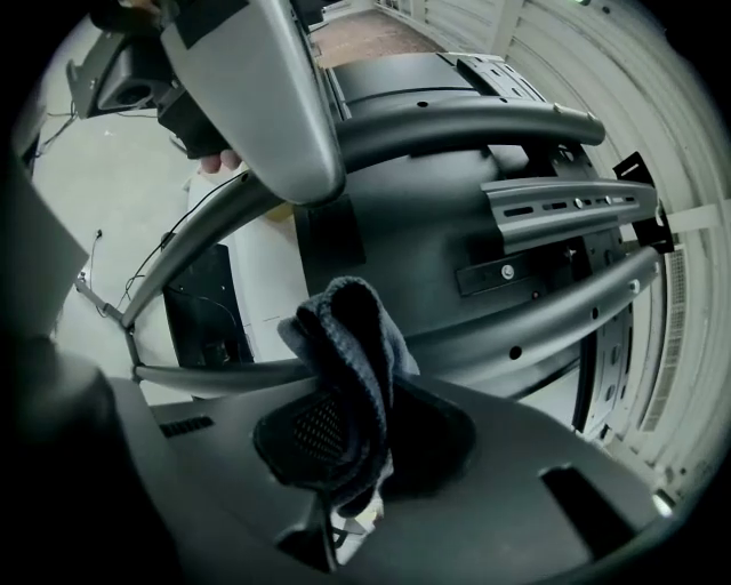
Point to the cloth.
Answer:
x=348, y=343
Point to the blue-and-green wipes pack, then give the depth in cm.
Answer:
I don't see the blue-and-green wipes pack anywhere in the frame.
